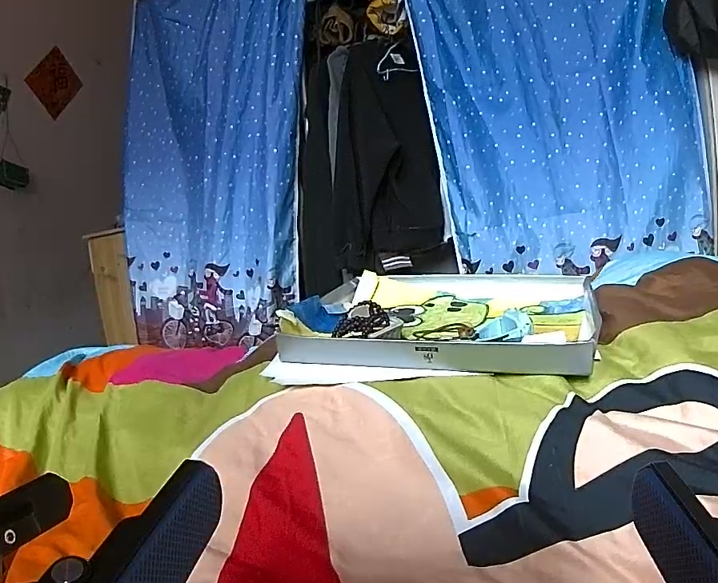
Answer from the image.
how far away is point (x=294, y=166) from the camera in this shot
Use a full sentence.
Point (x=294, y=166) has a depth from the camera of 49.0 in.
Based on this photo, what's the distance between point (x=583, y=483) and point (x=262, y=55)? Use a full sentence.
Point (x=583, y=483) and point (x=262, y=55) are 49.0 in apart.
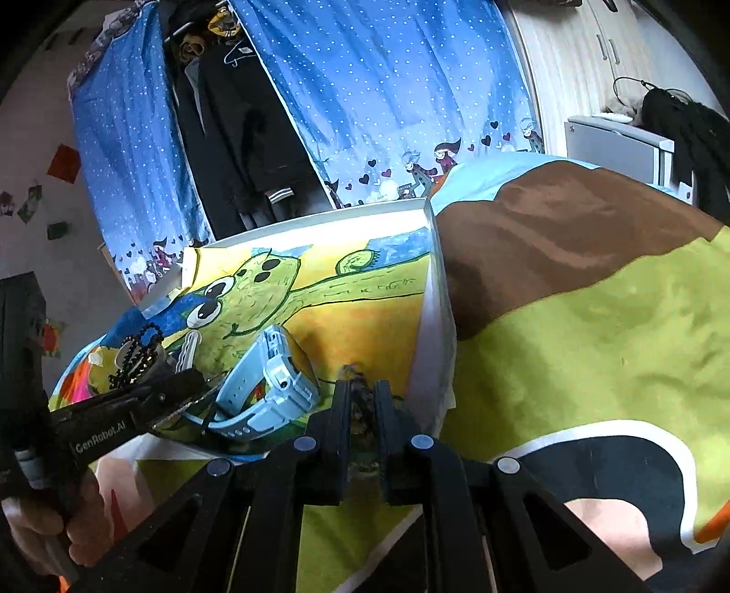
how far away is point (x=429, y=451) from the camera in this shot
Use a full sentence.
Point (x=429, y=451) has a depth from the camera of 2.8 in.
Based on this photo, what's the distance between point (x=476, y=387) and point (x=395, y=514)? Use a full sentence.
Point (x=476, y=387) and point (x=395, y=514) are 3.3 in apart.
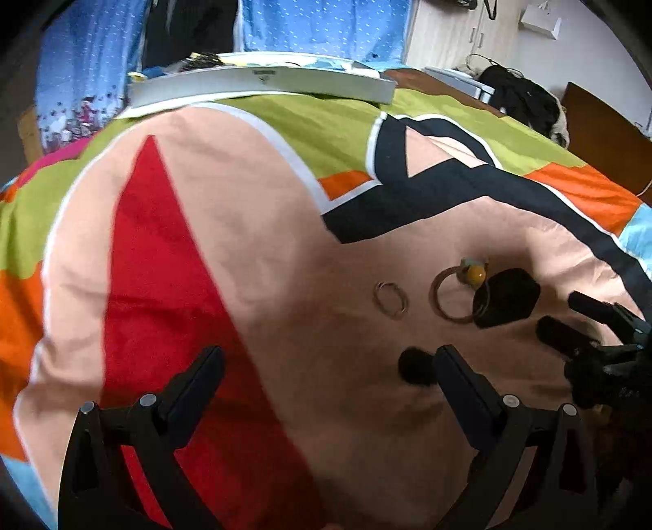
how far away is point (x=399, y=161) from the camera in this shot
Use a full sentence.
Point (x=399, y=161) has a depth from the camera of 8.7 in.
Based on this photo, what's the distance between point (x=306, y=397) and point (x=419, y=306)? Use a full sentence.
Point (x=306, y=397) and point (x=419, y=306) are 4.3 in apart.
